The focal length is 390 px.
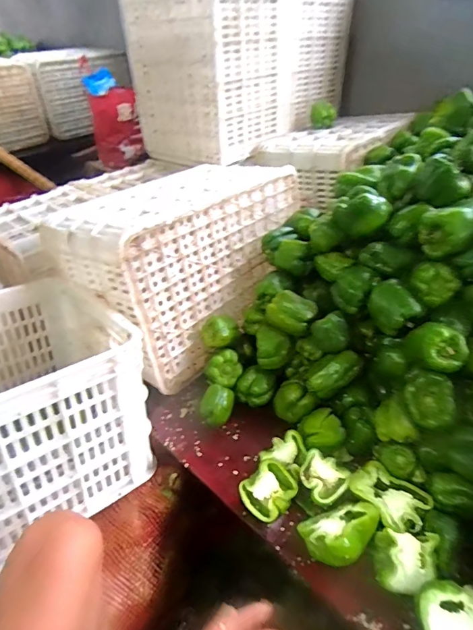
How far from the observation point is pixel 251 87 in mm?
1049

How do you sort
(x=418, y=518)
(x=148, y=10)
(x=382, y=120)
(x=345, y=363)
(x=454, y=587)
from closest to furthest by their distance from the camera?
1. (x=454, y=587)
2. (x=418, y=518)
3. (x=345, y=363)
4. (x=148, y=10)
5. (x=382, y=120)

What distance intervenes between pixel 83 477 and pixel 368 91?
1.347m

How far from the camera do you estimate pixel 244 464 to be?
26.08 inches

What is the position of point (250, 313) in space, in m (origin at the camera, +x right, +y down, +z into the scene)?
(0.030, -0.002, 0.820)

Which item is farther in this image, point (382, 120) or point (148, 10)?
point (382, 120)

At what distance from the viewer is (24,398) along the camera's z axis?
0.474 m

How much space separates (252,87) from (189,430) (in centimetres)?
89.1

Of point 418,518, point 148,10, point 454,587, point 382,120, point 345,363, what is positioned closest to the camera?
point 454,587

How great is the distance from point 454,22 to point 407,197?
28.42 inches

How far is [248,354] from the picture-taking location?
2.600 ft

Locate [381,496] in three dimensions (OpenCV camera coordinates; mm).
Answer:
(213, 266, 580)

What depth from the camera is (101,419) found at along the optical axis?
22.81 inches

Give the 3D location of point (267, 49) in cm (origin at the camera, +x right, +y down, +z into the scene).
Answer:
(8.2, -70.1, 104.3)

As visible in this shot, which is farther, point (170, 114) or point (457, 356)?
point (170, 114)

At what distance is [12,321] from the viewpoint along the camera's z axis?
80.0cm

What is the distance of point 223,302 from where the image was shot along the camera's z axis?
2.709 ft

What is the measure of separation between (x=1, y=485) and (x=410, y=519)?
0.552 m

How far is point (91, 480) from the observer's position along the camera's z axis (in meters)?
0.620

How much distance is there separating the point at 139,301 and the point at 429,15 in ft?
3.702

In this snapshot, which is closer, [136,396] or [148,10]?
[136,396]

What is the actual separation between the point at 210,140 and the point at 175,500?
0.888 m

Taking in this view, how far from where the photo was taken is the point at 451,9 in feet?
3.454
